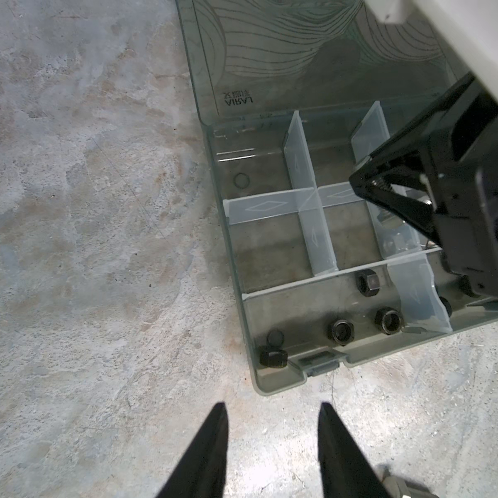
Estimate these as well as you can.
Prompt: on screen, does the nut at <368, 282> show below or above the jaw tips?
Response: above

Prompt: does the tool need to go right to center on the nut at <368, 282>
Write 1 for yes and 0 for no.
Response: 1

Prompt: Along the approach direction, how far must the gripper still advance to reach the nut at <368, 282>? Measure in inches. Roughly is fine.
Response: 6

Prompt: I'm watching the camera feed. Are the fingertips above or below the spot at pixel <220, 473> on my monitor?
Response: above

